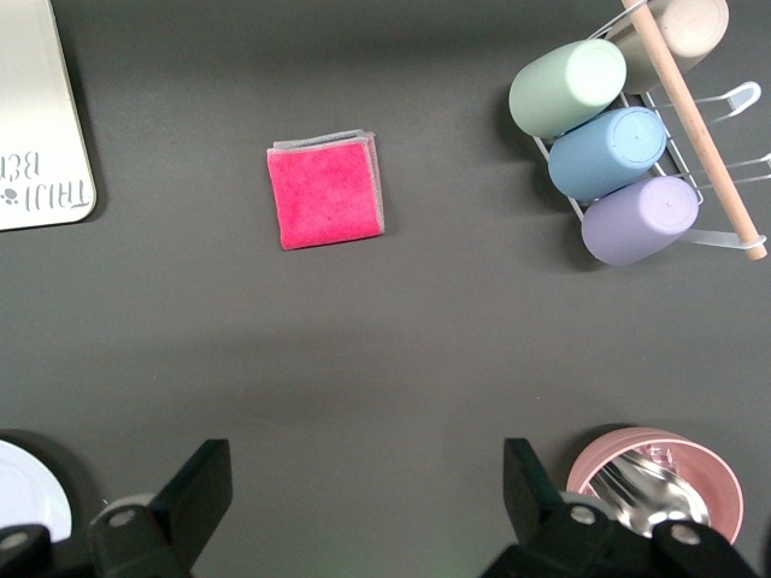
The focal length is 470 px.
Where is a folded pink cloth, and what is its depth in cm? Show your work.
Pixel: (325, 190)
Opposite edges: (318, 136), (334, 242)
Apparent span = sqrt((334 - 318)**2 + (242 - 136)**2) = 107 px
Physical span ~ 12.3 cm
Distance from the camera = focal length * physical span / apparent span = 470 * 12.3 / 107 = 54.0 cm
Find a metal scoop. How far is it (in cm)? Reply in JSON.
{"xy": [651, 483], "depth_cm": 55.5}
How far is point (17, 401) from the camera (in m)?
0.613
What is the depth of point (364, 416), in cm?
60.6
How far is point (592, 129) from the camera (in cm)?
41.8
